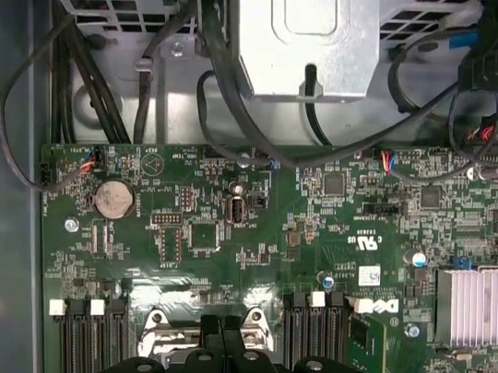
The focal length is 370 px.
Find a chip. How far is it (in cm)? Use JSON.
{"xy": [333, 180], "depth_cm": 20.7}
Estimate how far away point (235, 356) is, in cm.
11.3
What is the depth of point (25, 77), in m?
0.180
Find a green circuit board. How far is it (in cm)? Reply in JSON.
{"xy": [216, 235], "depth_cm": 20.4}
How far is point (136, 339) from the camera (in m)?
0.202
